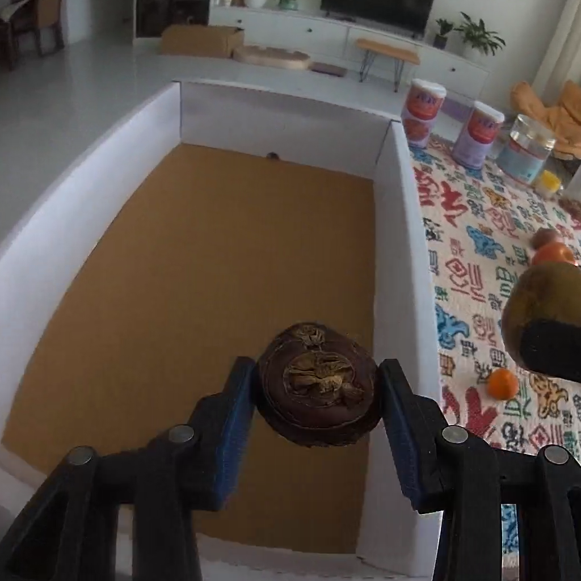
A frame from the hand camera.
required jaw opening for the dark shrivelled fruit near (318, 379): 36 mm.
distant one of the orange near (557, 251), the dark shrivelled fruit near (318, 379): The orange.
